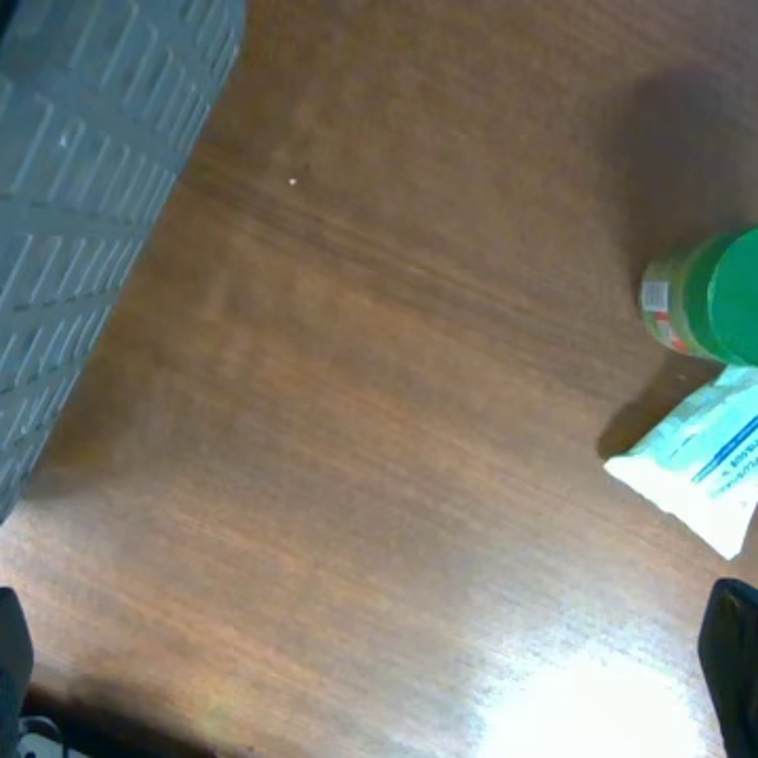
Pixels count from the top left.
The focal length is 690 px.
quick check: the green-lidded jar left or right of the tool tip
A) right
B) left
A)
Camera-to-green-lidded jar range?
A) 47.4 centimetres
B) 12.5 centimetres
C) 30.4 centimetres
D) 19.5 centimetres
C)
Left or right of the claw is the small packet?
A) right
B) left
A)
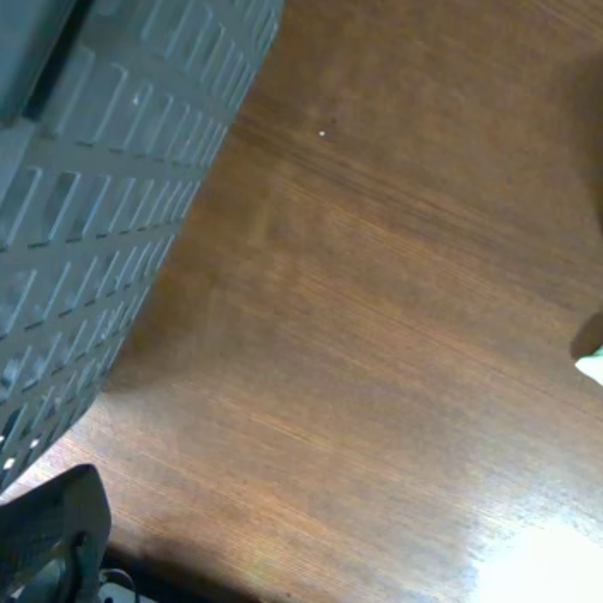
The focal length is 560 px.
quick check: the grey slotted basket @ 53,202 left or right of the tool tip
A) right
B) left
B)
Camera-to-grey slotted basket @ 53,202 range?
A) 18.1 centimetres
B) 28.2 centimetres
A)
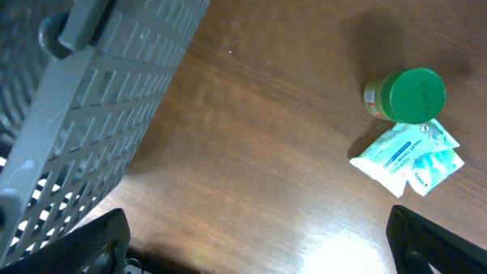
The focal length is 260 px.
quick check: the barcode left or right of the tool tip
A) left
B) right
B)
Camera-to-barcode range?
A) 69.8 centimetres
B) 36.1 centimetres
B)
